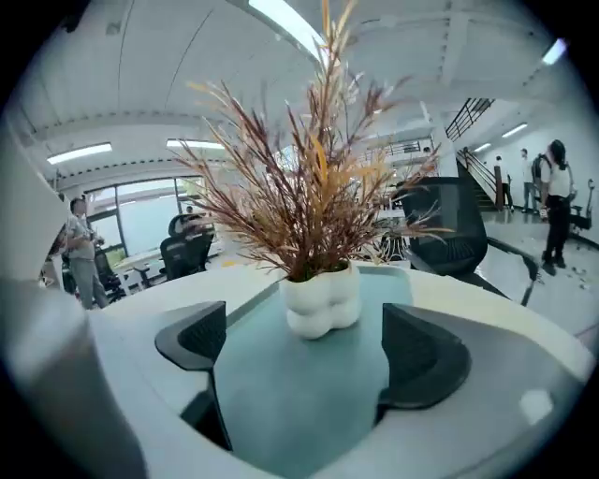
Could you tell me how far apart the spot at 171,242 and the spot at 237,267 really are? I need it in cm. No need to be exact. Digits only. 72
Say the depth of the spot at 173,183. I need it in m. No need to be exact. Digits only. 2.97
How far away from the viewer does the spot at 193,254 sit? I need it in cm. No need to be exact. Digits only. 94
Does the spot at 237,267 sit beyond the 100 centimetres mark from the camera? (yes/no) No.
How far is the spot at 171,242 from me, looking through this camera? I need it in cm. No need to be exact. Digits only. 75
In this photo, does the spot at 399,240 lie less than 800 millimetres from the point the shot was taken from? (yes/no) No.
